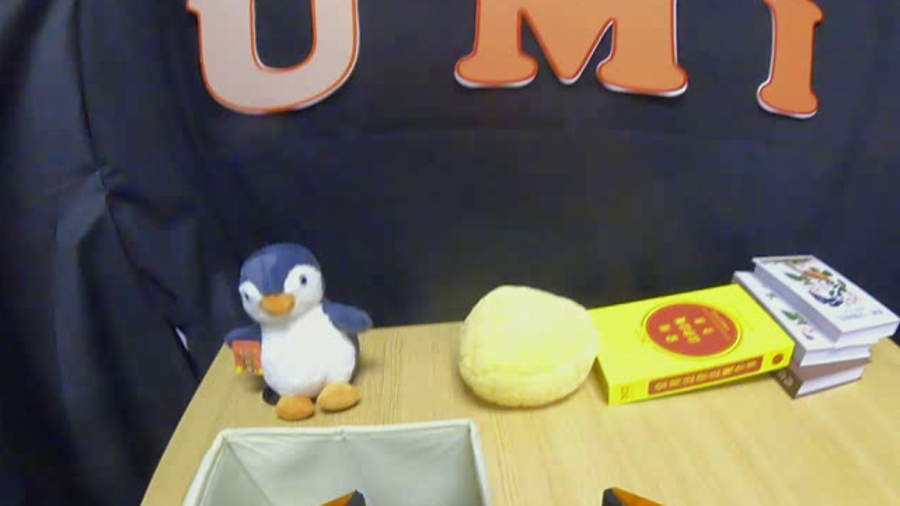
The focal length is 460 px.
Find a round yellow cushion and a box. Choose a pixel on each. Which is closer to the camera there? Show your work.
Round yellow cushion: at (526, 358), depth ≈ 49.8 cm
Box: at (278, 470), depth ≈ 30.6 cm
Depths: 30.6 < 49.8
Answer: box
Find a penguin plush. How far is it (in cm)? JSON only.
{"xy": [309, 327], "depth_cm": 51.1}
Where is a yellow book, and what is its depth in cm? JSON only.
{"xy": [689, 341], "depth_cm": 57.0}
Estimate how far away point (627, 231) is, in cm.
75.2
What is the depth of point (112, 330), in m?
0.64
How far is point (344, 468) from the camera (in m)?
0.31
